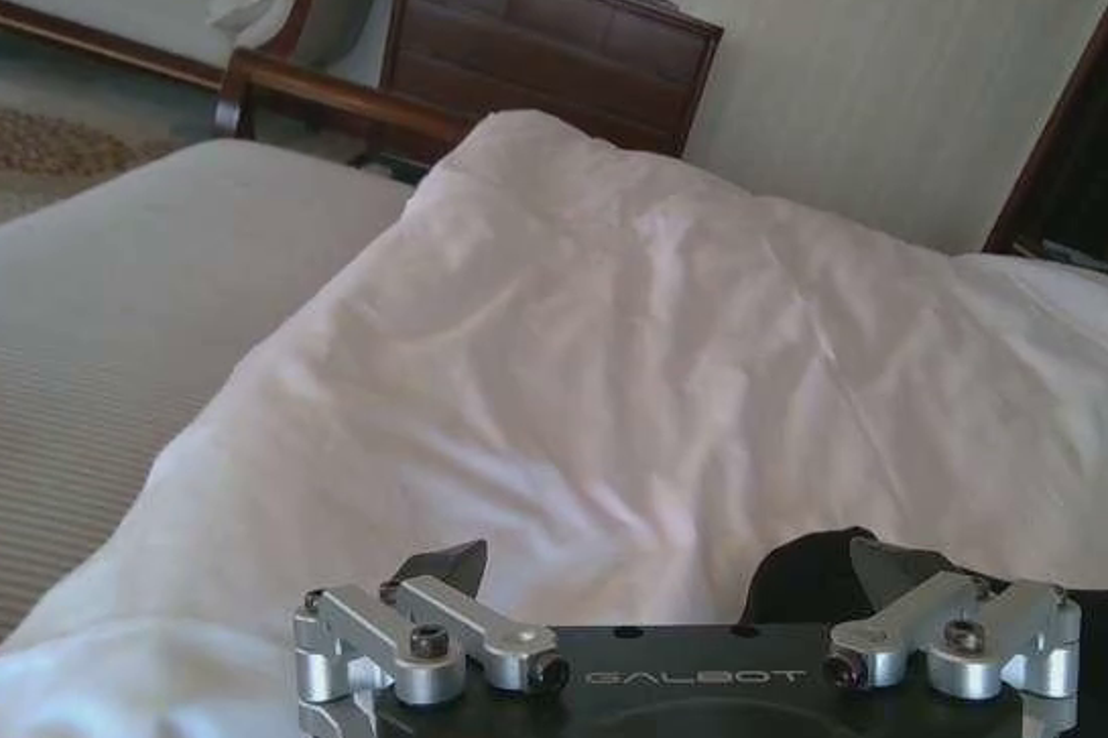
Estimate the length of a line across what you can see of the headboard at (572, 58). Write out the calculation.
Physical size ≈ 112.6 cm
Opposite edges: (395, 8), (700, 95)
Apparent size = sqrt((700 - 395)^2 + (95 - 8)^2) = 317 px
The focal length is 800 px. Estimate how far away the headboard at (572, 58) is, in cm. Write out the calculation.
Distance = focal length * physical size / apparent size = 800 * 112.6 / 317 = 284.2 cm
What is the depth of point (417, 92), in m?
2.93
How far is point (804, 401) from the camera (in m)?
0.72
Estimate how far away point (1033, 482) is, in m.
0.72
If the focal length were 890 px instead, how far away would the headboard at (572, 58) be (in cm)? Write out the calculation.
Distance = focal length * physical size / apparent size = 890 * 112.6 / 317 = 316.1 cm
